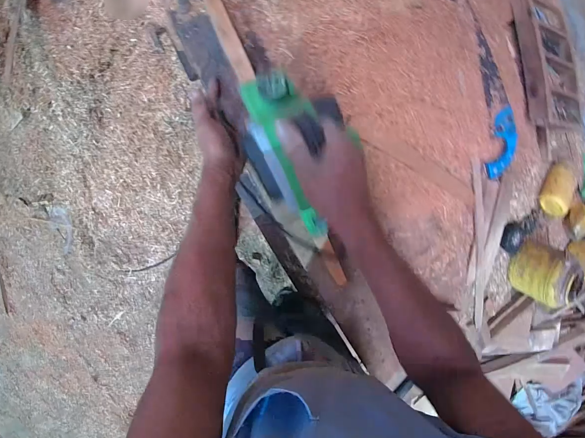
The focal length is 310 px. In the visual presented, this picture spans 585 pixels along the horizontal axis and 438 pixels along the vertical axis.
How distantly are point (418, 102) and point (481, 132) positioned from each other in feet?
0.598

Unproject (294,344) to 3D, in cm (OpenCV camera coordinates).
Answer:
(0.0, 25.8, 58.8)

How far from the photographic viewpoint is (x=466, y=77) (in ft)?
1.797

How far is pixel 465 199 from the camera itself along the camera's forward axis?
1.996 feet

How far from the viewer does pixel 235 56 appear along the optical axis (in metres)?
0.450

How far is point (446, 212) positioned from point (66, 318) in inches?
61.48

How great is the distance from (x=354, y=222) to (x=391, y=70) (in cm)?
37.9

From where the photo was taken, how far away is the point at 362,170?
1.041 feet

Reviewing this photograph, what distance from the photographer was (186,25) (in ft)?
1.513

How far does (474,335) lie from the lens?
0.683m

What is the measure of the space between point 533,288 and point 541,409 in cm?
113.3

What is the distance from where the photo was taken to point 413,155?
0.562 meters

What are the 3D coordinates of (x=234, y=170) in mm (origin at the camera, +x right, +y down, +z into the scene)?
(-87, -73, 445)

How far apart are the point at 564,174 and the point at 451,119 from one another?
0.421 meters

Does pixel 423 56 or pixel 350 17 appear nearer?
pixel 350 17

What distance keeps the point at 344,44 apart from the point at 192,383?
572 mm

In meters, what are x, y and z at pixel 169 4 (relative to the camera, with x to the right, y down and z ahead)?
(-0.254, -0.416, 0.450)

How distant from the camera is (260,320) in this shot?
0.662 meters

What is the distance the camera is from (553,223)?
711 millimetres
